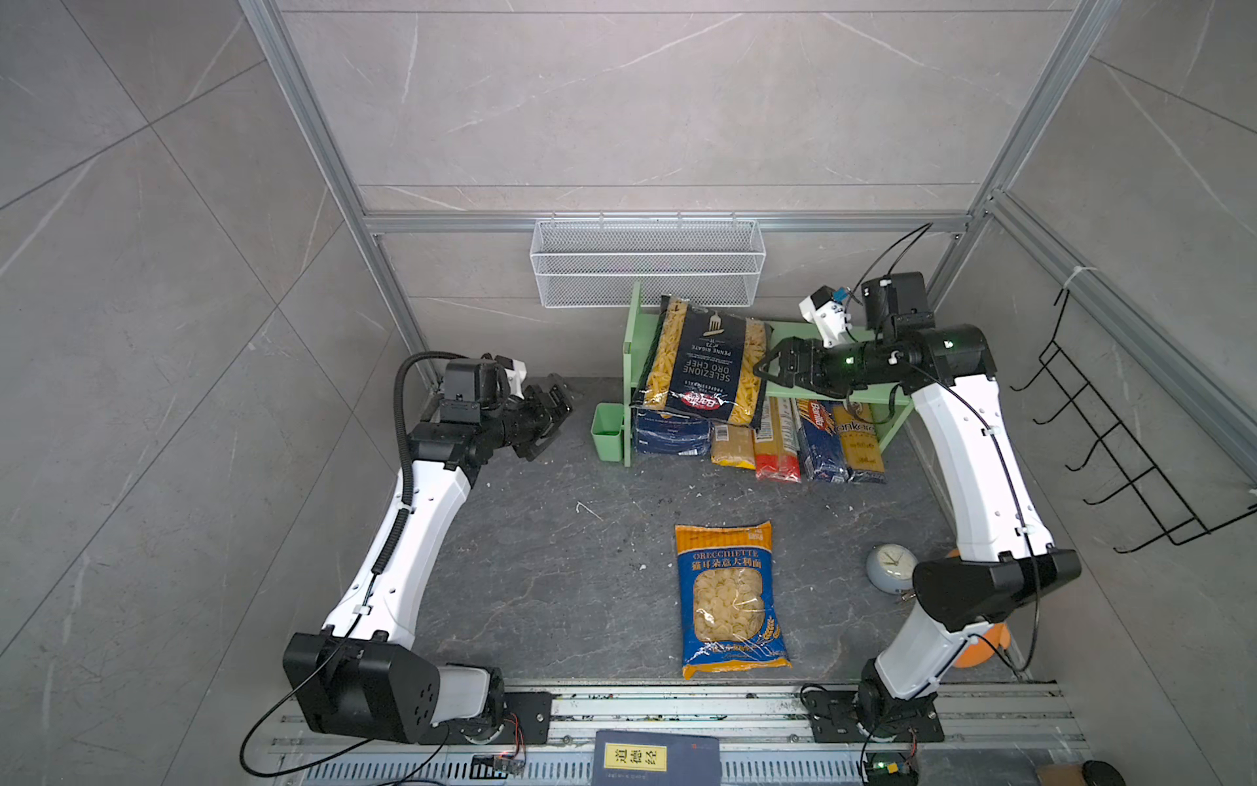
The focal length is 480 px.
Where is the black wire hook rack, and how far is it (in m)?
(1054, 359), 0.780 m
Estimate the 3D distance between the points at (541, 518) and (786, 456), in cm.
50.0
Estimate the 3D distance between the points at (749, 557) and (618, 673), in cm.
30.1
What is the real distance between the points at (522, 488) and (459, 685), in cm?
47.9
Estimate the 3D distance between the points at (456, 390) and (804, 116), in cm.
72.7
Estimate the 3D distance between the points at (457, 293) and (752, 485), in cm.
78.0
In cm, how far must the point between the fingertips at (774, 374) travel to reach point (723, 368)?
9.0
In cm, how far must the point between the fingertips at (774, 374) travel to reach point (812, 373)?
11.2
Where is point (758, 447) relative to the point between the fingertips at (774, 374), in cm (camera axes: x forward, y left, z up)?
17.8, -1.9, -12.3
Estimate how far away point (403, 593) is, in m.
0.427
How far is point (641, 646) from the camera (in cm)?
82.1
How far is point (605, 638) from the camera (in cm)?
83.3
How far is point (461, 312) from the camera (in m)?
1.120
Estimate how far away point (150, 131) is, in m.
0.548
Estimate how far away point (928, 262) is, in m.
1.007
